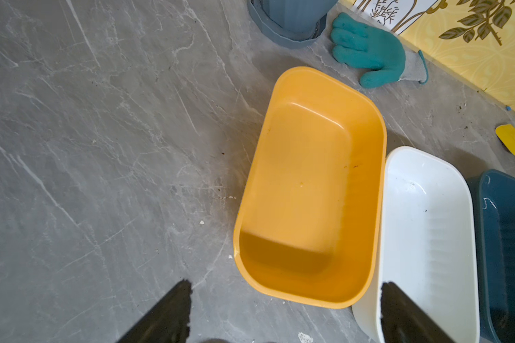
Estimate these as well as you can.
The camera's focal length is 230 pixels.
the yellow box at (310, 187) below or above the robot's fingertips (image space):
Above.
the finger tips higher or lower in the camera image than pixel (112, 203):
Lower.
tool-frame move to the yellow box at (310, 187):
Right 4 centimetres, down 8 centimetres, forward 21 centimetres.
